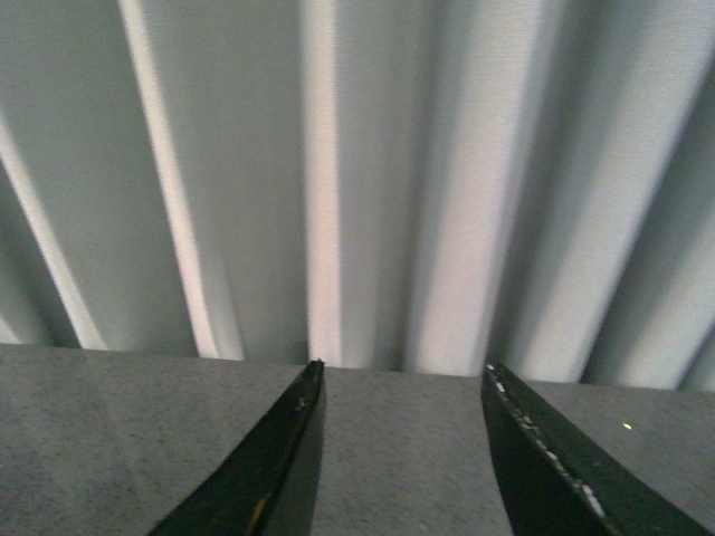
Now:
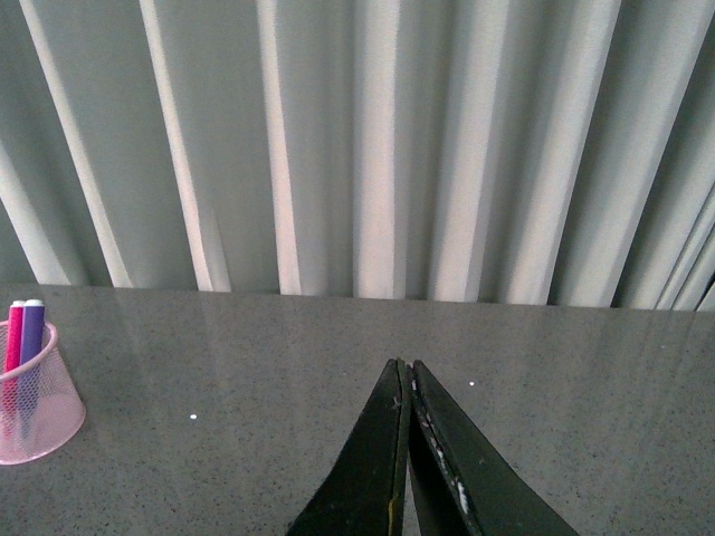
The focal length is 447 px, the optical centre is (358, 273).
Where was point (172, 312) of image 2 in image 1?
[165, 401]
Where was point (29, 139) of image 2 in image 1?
out of view
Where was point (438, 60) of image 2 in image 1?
[573, 51]
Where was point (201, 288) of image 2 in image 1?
[202, 354]
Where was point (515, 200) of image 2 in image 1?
[654, 254]
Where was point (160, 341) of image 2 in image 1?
[146, 458]
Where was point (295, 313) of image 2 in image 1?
[336, 404]
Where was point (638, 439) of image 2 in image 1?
out of view
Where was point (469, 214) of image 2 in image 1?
[597, 279]
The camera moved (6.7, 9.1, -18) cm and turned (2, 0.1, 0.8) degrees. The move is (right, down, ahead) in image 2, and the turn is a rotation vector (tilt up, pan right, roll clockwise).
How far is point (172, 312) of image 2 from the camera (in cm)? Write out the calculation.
Match in image 1: (165, 401)
Lens distortion: small
With the camera's turn undone = (165, 401) rotated by (-2, -0.1, -0.8) degrees = (164, 421)
Shift in y = 421 − 312 = 109 px
Pixels from centre = 421 − 273 = 148 px
Depth = (focal length × move down − pixels from centre × move ahead) ÷ shift = (447 × 9.1 − 148 × (-18)) ÷ 109 = (4067.7 − (-2664)) ÷ 109 = 6731.7 ÷ 109 = 61.8 cm
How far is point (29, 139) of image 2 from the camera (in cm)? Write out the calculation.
Match in image 1: out of view, so can't triangulate
Depth ≈ 57.1 cm
